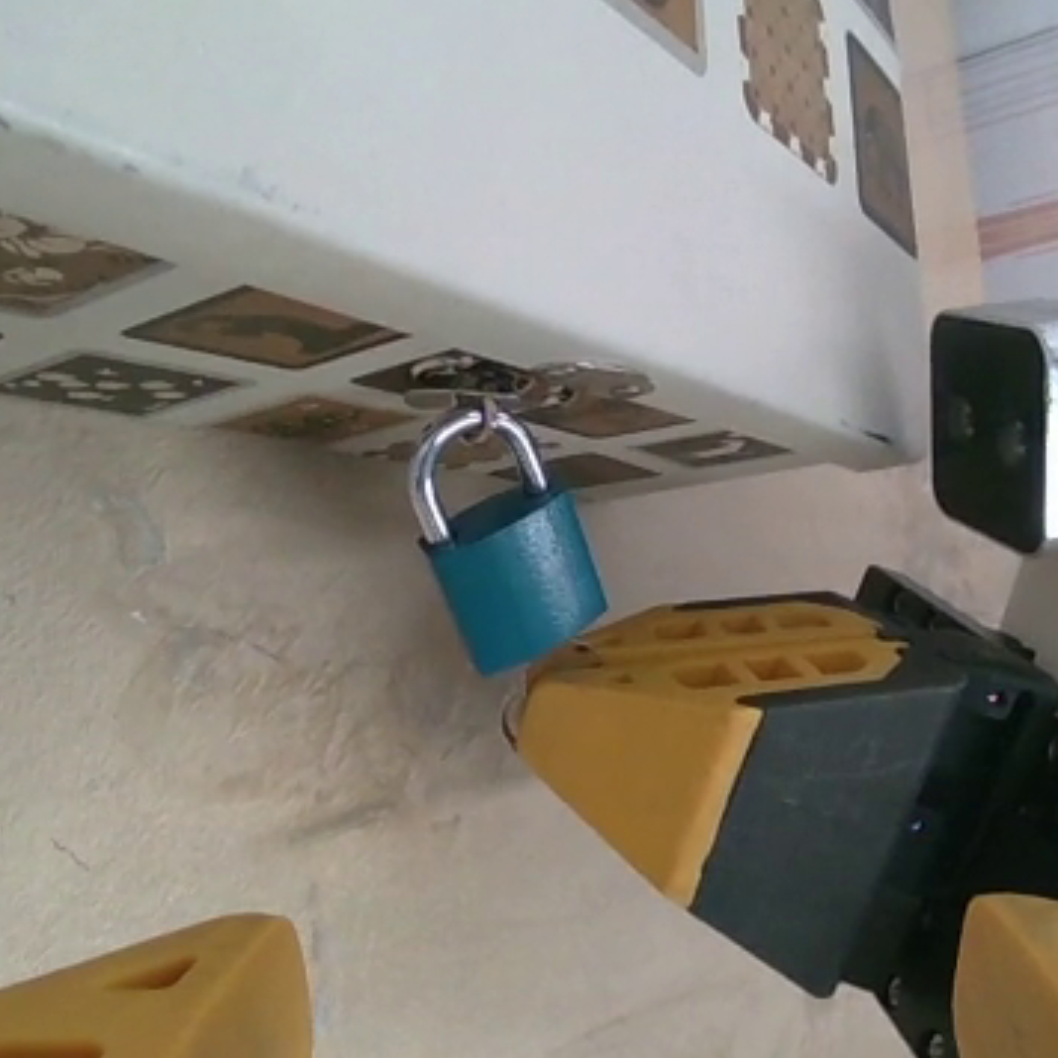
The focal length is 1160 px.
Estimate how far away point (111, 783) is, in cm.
17.2
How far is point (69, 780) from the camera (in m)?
0.17
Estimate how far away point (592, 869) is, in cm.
27.2
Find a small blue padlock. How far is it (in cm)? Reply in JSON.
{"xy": [515, 569], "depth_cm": 17.8}
